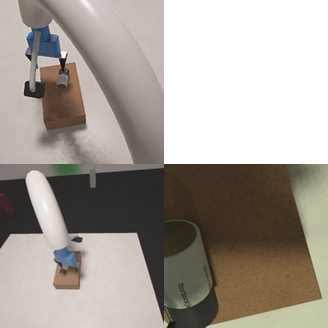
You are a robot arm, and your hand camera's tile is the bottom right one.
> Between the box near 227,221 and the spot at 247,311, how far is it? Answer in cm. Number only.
8.5
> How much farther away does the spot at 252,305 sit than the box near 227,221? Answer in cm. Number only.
5.0
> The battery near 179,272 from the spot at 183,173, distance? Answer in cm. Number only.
4.8
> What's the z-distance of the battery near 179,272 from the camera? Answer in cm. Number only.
12.0
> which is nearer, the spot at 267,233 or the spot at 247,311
spot at 267,233
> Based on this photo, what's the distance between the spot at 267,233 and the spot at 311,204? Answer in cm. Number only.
7.7
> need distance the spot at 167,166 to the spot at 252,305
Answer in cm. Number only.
11.8
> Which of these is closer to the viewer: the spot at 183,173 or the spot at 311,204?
spot at 183,173
